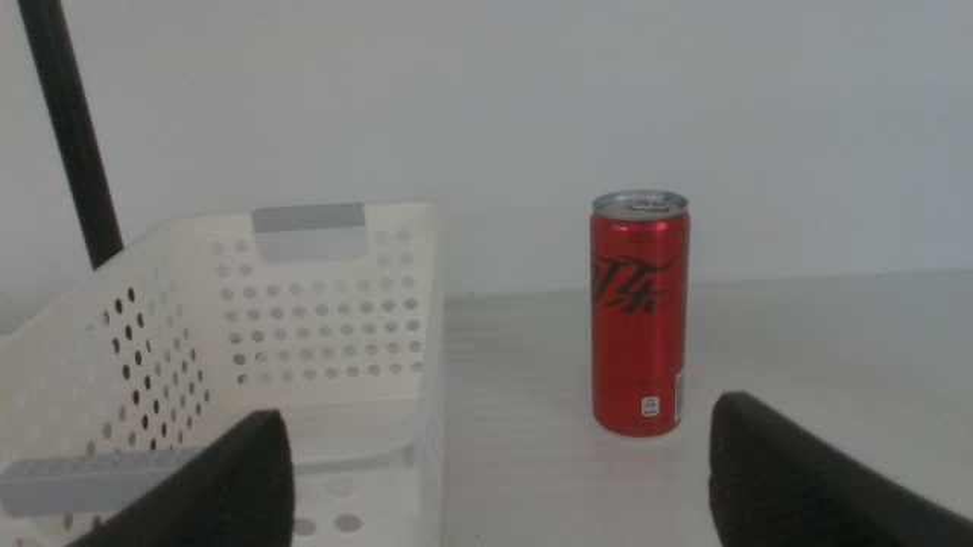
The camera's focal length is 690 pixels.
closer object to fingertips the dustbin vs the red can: the red can
